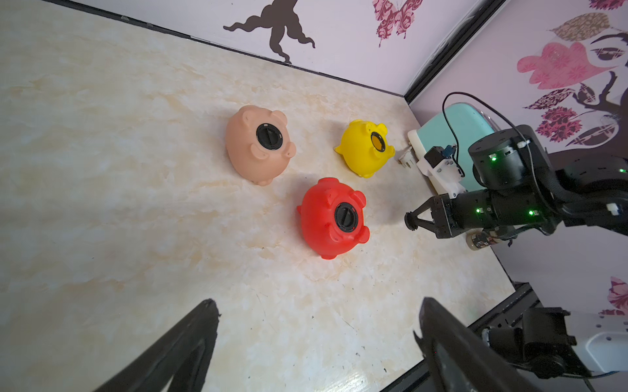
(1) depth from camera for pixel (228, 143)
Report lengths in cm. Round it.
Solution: approx. 35 cm
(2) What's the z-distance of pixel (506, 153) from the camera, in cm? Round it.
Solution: approx. 28 cm
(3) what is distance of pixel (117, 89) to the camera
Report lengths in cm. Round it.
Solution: approx. 37 cm
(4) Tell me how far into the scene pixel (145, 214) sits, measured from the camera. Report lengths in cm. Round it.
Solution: approx. 30 cm
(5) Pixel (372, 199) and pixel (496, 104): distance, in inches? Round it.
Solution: approx. 22 in
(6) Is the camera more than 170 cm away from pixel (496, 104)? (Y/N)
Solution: N
